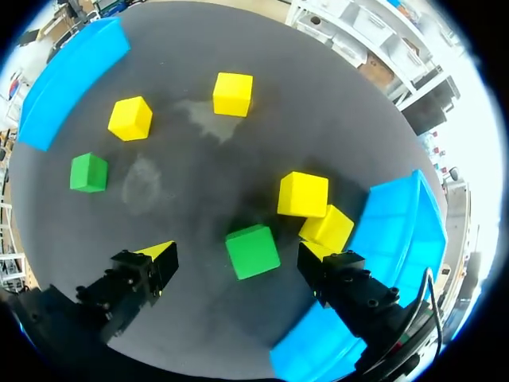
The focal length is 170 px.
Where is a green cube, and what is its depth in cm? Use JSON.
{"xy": [252, 251], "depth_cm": 9.9}
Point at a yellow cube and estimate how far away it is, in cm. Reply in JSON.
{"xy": [303, 194], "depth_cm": 10.8}
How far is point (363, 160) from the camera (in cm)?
15.2
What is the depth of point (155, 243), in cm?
12.3
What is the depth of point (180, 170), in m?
0.134
